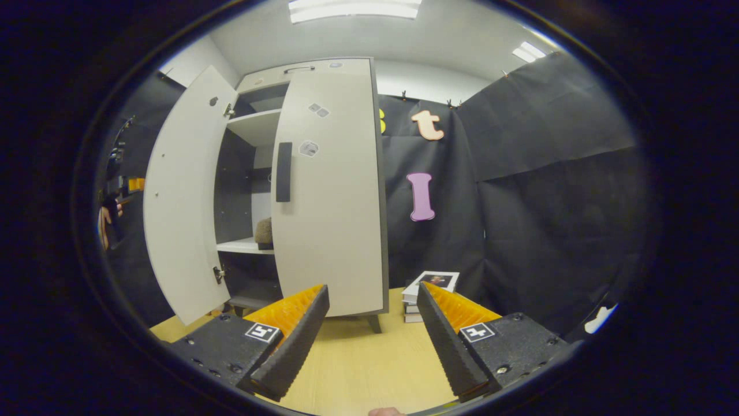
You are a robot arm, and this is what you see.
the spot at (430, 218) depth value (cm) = 98.2
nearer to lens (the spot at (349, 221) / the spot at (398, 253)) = spot at (349, 221)
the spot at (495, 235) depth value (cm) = 90.6
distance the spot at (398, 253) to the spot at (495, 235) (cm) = 60.6
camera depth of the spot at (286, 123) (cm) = 36.8
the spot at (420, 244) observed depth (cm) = 97.9
